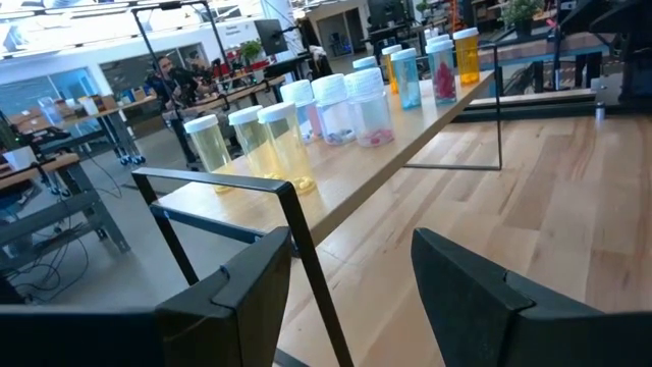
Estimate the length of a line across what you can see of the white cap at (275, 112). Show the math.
Actual span ≈ 2.7 cm
Endpoints: (259, 118), (295, 106)
Span in pixels = √((295 − 259)² + (118 − 106)²) = 38 px
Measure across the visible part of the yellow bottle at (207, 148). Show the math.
Actual span ≈ 2.3 cm
Endpoints: (198, 152), (225, 143)
Span in pixels = √((225 − 198)² + (152 − 143)²) = 28 px
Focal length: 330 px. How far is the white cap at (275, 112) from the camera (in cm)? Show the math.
Depth = focal length × actual span ÷ span in pixels = 330 × 2.7 ÷ 38 = 23.4 cm
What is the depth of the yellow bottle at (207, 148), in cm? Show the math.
Depth = focal length × actual span ÷ span in pixels = 330 × 2.3 ÷ 28 = 27.1 cm
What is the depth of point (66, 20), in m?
3.789
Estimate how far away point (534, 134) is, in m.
0.577
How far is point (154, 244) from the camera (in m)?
2.519
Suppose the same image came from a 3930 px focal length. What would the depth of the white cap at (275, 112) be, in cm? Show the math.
Depth = focal length × actual span ÷ span in pixels = 3930 × 2.7 ÷ 38 = 279.2 cm
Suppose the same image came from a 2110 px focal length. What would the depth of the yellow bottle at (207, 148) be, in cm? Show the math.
Depth = focal length × actual span ÷ span in pixels = 2110 × 2.3 ÷ 28 = 173.3 cm
